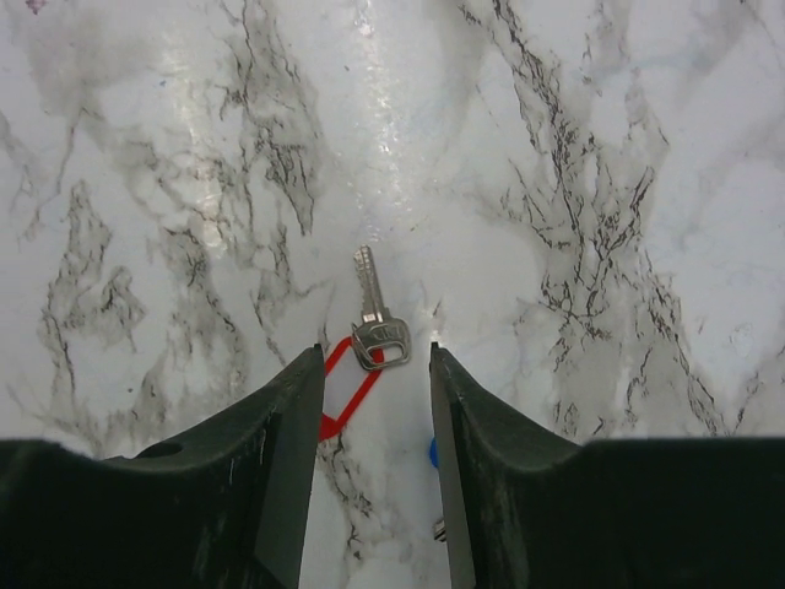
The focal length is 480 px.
To line the gripper up with the red tag at [331, 426], it needs to move 2.1 cm left.
Along the tool axis, the silver key at [380, 330] sits beyond the tool tip by 4.1 cm.
